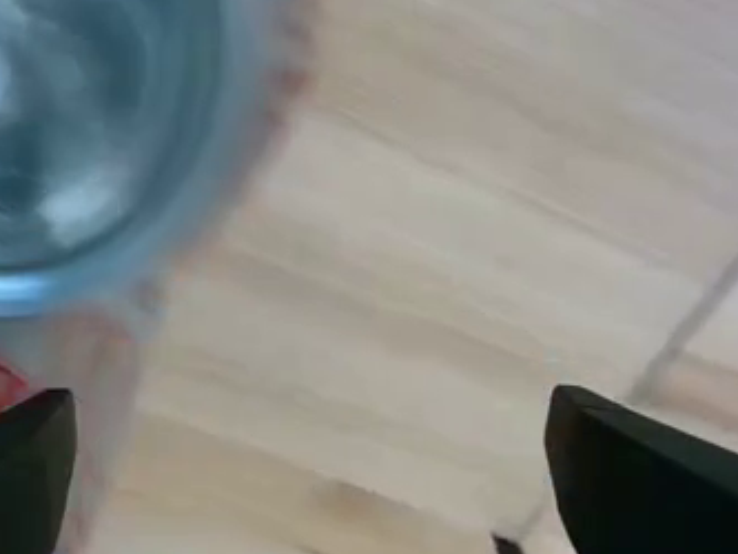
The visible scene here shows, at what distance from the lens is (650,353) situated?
0.229m

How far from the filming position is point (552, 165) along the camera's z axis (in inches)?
7.90

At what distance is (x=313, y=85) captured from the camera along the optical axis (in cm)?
18.7

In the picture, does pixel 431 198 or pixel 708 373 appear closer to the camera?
pixel 431 198

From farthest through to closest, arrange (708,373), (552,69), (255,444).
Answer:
(708,373) → (255,444) → (552,69)

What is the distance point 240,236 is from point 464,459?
0.106m

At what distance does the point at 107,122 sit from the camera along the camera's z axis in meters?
0.179

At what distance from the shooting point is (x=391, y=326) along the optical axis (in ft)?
0.714

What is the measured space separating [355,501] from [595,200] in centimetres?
16.8

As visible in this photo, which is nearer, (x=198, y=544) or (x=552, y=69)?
(x=552, y=69)

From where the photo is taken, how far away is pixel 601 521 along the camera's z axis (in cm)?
9.9

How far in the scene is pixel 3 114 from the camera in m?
0.171

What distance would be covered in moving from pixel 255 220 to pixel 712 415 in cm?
20.6

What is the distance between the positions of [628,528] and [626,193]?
12.8 cm

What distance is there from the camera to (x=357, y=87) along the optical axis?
18.8 centimetres

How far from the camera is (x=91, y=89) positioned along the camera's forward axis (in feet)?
0.579

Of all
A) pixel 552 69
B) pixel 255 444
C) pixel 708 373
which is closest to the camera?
pixel 552 69

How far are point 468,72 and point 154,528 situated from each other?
0.234m

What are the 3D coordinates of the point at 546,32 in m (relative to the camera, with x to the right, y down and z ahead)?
(0.042, -0.060, 0.187)

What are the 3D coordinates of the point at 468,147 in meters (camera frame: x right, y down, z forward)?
(0.025, -0.034, 0.197)

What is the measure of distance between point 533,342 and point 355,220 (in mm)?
67

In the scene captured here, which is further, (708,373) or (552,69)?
(708,373)

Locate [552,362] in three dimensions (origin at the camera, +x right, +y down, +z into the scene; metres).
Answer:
(0.054, 0.026, 0.228)
